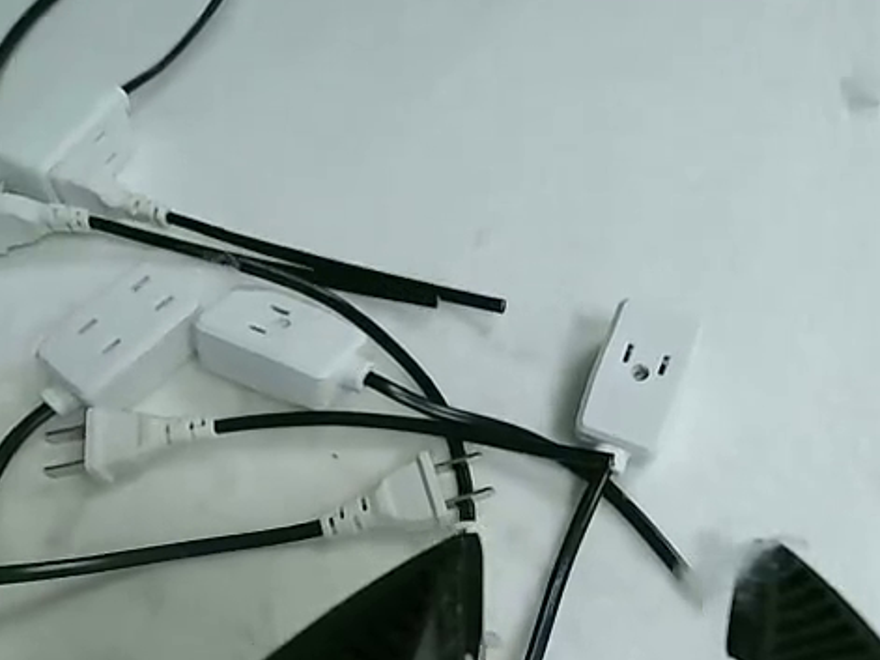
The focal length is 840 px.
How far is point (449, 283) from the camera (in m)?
0.30
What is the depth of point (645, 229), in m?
0.32
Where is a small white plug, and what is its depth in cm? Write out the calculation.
Location: (122, 440)
Opposite edges: (127, 476), (133, 412)
Apparent size = sqrt((133 - 127)^2 + (476 - 412)^2) = 64 px
Real size ≈ 2.0 cm
Depth = focal length * real size / apparent size = 840 * 2.0 / 64 = 26.2 cm
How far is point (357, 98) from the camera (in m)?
0.34
